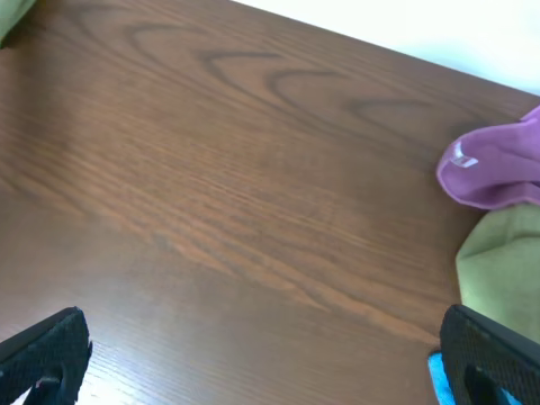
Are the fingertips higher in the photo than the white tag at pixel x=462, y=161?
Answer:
no
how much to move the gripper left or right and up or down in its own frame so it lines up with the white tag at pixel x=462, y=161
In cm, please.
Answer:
right: 23.2 cm, down: 6.1 cm
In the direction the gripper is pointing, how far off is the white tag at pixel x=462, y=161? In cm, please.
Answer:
32.8 cm
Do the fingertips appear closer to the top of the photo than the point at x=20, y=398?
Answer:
yes
